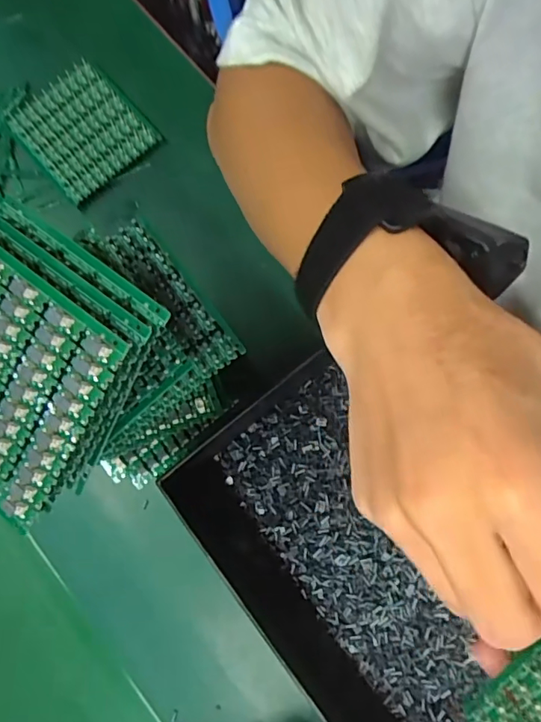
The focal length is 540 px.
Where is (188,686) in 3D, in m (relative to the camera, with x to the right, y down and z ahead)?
(-0.051, 0.205, 0.334)

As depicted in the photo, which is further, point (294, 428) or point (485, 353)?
point (294, 428)

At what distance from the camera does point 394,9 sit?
0.783 ft

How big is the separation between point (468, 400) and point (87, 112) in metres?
0.376

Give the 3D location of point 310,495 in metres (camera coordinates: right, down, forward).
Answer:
(0.023, 0.076, 0.302)

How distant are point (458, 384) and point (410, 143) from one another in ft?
0.706

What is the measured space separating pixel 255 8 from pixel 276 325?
7.19 inches

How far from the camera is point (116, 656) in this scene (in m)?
0.352

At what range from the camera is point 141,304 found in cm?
19.7

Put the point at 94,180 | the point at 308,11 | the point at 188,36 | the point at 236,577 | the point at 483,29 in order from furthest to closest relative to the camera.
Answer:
the point at 188,36 → the point at 94,180 → the point at 236,577 → the point at 308,11 → the point at 483,29

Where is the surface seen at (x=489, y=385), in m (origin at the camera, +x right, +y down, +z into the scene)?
(0.063, 0.007, 0.153)

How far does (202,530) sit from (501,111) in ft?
0.912

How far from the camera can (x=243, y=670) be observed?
327 mm

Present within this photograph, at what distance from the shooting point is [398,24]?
244 mm

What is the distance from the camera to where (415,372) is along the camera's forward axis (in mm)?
166

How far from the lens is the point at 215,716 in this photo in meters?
0.325

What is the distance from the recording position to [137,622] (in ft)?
1.155

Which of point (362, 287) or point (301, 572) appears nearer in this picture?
point (362, 287)

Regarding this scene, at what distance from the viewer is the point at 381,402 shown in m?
0.172

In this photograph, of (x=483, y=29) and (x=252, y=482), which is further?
(x=252, y=482)

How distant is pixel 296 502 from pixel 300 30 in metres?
0.247

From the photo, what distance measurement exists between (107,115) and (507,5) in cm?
28.3

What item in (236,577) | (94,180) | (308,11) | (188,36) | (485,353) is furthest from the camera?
(188,36)
